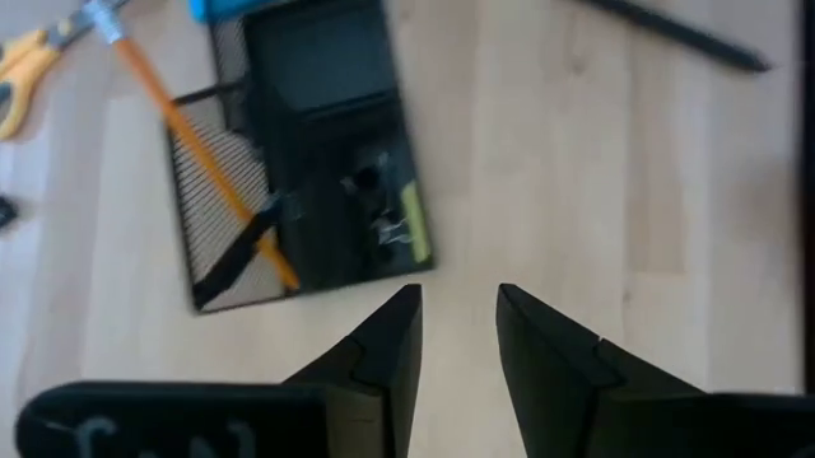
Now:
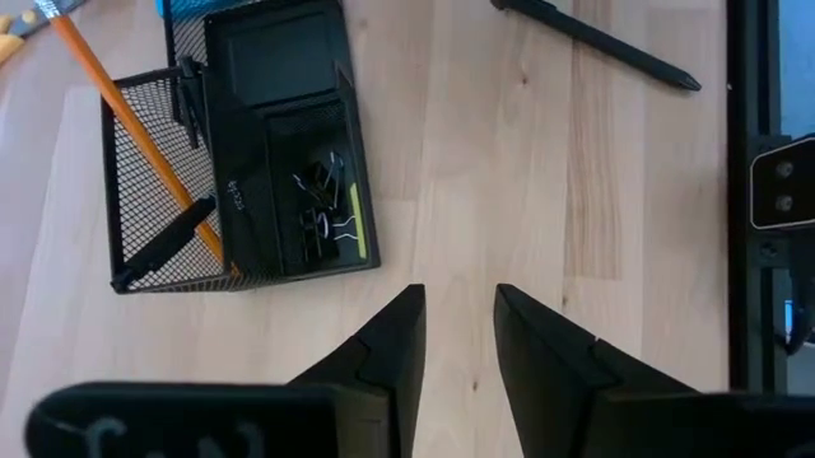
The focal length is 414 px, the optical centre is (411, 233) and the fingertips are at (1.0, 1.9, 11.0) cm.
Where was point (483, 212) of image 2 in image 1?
[540, 208]
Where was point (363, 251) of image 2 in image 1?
[418, 254]
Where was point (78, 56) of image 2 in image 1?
[136, 76]
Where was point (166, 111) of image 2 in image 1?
[219, 125]
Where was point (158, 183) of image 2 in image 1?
[218, 200]
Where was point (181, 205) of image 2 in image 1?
[241, 220]
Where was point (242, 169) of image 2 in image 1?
[295, 178]
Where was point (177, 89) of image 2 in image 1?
[231, 104]
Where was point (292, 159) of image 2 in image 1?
[340, 163]
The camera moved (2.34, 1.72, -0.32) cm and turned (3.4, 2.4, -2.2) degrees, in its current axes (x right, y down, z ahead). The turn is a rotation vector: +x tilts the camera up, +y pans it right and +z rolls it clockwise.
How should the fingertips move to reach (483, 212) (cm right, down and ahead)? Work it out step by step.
Match in image 1: (540, 208)
Lens distortion: small
With the camera's turn undone = (540, 208) rotated by (-3.4, -2.4, 2.2) degrees = (521, 237)
Parallax in x = 521 - 483 = 38 px
Pixels from centre = 521 - 411 = 110 px
Depth = (focal length * move right - pixels from centre * move ahead) / parallax = (414 * 2.34 - 110 * (-0.32)) / 38 = (968.76 - (-35.2)) / 38 = 1003.96 / 38 = 26.4 cm
Right of the camera = (x - centre x) * depth / focal length = (483 - 411) * 26.4 / 414 = 4.6 cm
Down from the camera = (y - centre y) * depth / focal length = (212 - 233) * 26.4 / 414 = -1.3 cm
Offset = (right, down, depth) - fingertips = (4.6, -1.3, 26.4) - (1.0, 1.9, 11.0) = (3.6, -3.2, 15.4) cm
If I closed now, would that point be between the fingertips? no
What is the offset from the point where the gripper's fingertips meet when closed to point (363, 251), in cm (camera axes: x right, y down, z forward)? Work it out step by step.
Match in image 1: (418, 254)
Lens distortion: small
With the camera's turn undone = (418, 254) rotated by (-3.4, -2.4, 2.2) degrees = (399, 279)
Parallax in x = 399 - 363 = 36 px
Pixels from centre = 399 - 411 = -12 px
Depth = (focal length * move right - pixels from centre * move ahead) / parallax = (414 * 2.34 - (-12) * (-0.32)) / 36 = (968.76 - 3.84) / 36 = 964.92 / 36 = 26.8 cm
Right of the camera = (x - centre x) * depth / focal length = (363 - 411) * 26.8 / 414 = -3.1 cm
Down from the camera = (y - centre y) * depth / focal length = (251 - 233) * 26.8 / 414 = 1.2 cm
Offset = (right, down, depth) - fingertips = (-3.1, 1.2, 26.8) - (1.0, 1.9, 11.0) = (-4.1, -0.7, 15.8) cm
If I closed now, would that point be between the fingertips? no
